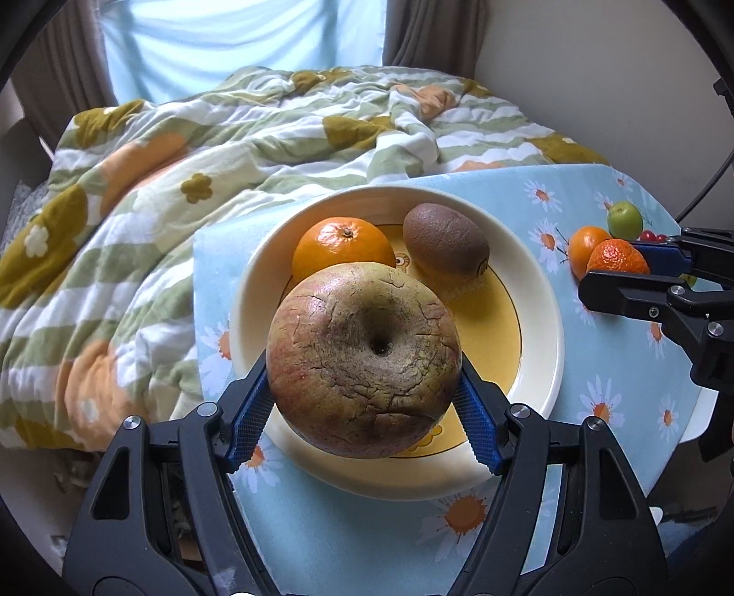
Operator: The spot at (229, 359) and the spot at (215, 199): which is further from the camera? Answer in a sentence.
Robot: Of the spot at (229, 359) and the spot at (215, 199), the more remote from the camera is the spot at (215, 199).
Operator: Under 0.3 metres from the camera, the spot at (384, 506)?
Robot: yes
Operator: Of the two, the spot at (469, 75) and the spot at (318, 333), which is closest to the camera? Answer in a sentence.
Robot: Of the spot at (469, 75) and the spot at (318, 333), nearest the camera position is the spot at (318, 333).
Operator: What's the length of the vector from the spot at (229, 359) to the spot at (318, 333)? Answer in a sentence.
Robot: The distance from the spot at (229, 359) to the spot at (318, 333) is 0.117 metres.
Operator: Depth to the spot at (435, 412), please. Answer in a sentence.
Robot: From the lens, the spot at (435, 412) is about 0.079 metres away.
